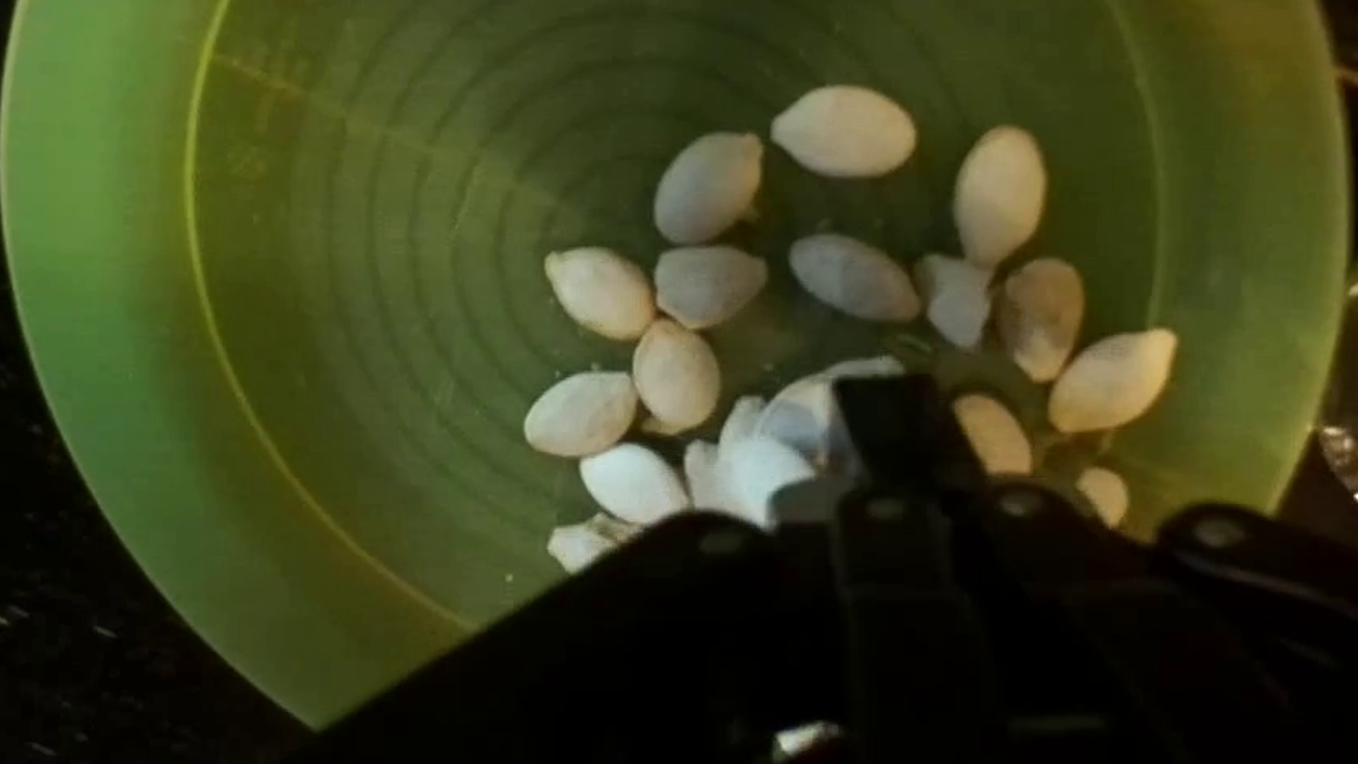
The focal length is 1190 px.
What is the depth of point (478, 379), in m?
0.19
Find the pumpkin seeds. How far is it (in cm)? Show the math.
Location: (855, 280)
Opposite edges: (793, 247), (918, 310)
Size in the image = √((918 - 793)² + (310 - 247)²) = 140 px
True size ≈ 2.1 cm
Distance from the camera = focal length × true size / size in the image = 1190 × 2.1 / 140 = 17.9 cm
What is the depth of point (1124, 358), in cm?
17.3
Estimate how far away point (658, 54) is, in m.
0.17
